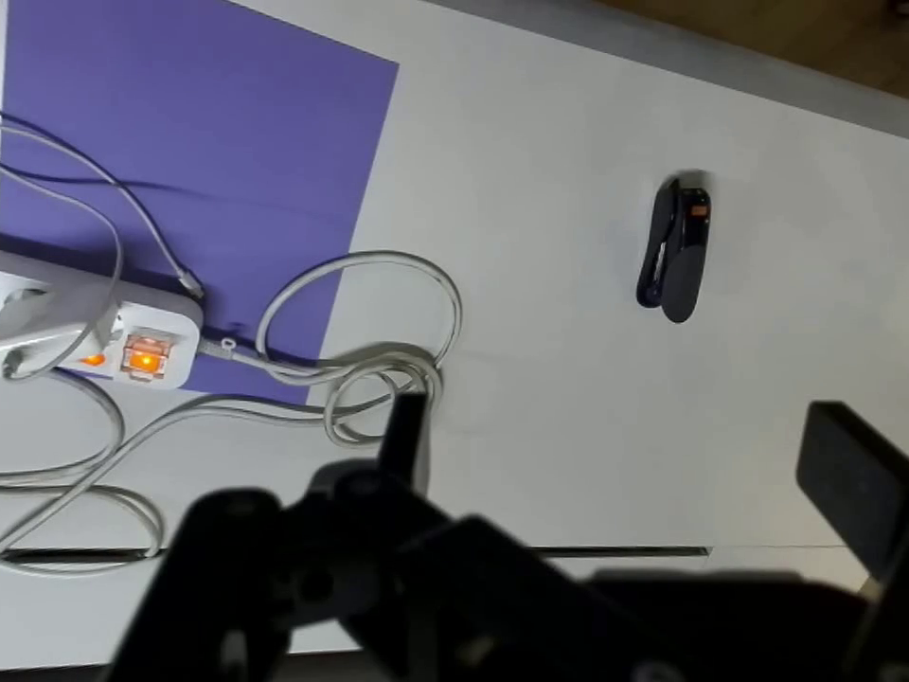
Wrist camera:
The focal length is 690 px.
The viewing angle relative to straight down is 33 deg.
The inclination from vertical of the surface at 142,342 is 84 deg.
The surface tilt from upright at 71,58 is 89 deg.
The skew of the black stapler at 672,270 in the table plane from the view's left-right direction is 86 deg.
